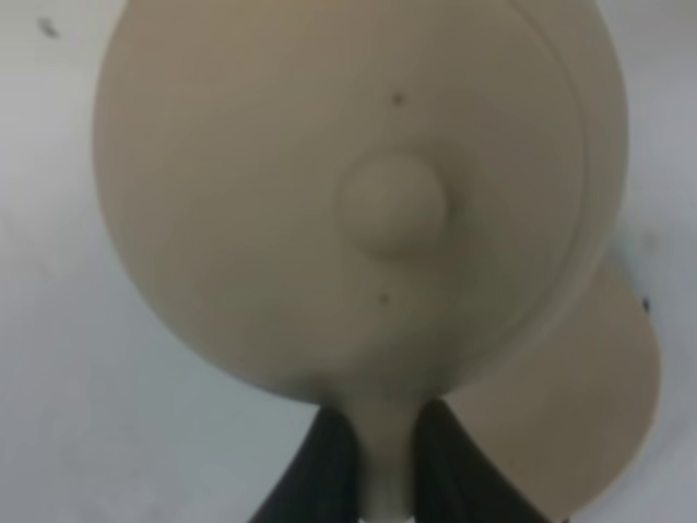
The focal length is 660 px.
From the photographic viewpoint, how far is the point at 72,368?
22.0cm

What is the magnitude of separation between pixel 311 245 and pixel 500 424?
0.470 feet

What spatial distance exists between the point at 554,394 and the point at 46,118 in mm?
189

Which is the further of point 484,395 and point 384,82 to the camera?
point 484,395

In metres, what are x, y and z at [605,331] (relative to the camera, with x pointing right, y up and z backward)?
(0.090, -0.024, -0.234)

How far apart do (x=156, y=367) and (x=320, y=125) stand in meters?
0.138

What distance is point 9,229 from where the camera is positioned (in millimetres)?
209

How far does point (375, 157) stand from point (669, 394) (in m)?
0.195

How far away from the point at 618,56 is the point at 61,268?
19.4cm

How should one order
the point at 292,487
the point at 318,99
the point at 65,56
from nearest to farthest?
1. the point at 292,487
2. the point at 318,99
3. the point at 65,56

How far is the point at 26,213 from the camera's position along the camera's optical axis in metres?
0.208

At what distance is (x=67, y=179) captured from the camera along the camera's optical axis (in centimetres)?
20.8

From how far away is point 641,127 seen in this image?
229mm

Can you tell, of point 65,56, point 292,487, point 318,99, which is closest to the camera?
point 292,487

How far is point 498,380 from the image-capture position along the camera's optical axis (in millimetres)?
231

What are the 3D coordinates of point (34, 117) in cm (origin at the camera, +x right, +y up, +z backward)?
(-9.5, 4.3, -20.3)

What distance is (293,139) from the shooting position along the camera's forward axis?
0.114 meters

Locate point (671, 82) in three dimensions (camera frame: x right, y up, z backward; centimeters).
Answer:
(11.0, 6.1, -22.8)

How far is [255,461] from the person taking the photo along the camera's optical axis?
236 millimetres

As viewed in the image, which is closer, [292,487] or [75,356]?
[292,487]

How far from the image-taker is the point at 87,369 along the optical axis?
22.1 cm

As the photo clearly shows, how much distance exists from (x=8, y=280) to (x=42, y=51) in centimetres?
7.1

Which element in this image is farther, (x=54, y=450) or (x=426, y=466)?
(x=54, y=450)
